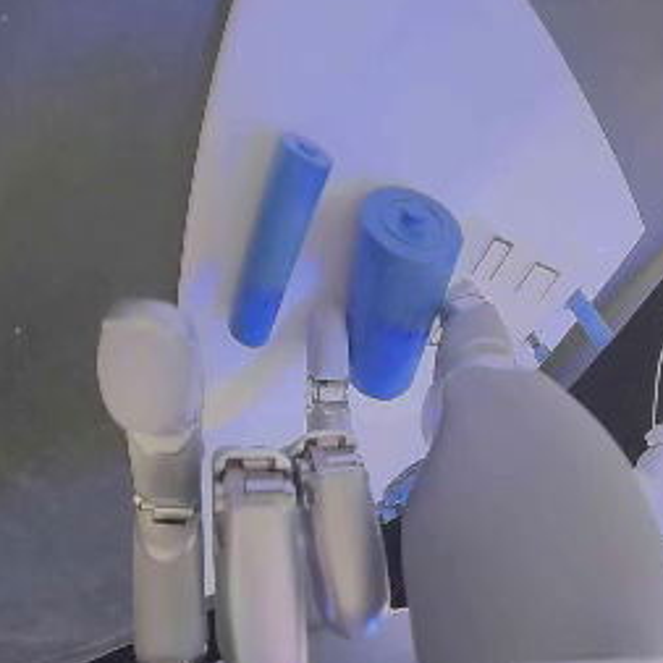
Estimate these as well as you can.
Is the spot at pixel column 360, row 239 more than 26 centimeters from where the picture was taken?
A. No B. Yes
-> A.
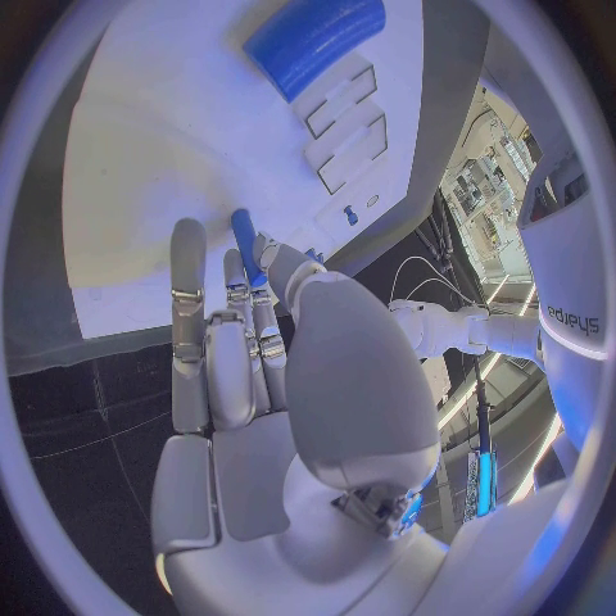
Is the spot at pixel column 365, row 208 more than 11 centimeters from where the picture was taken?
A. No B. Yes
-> B.
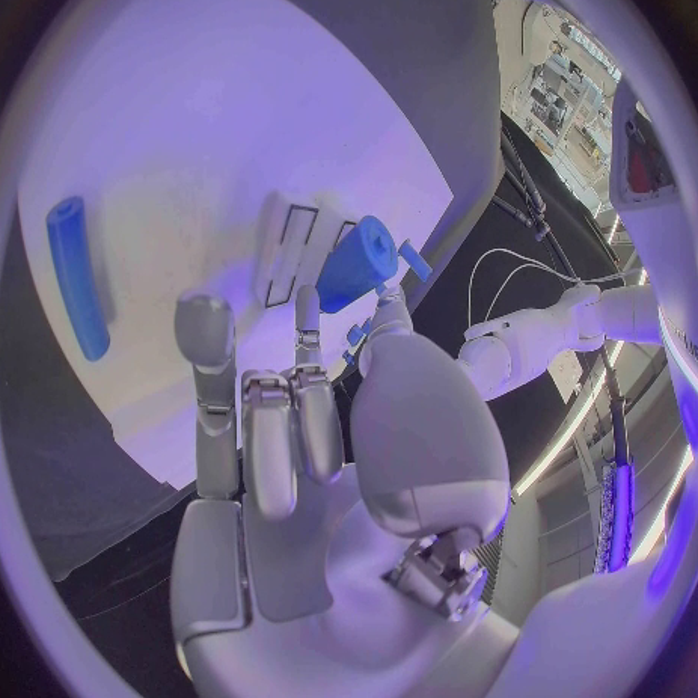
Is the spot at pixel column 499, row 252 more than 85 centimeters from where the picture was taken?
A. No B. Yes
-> A.
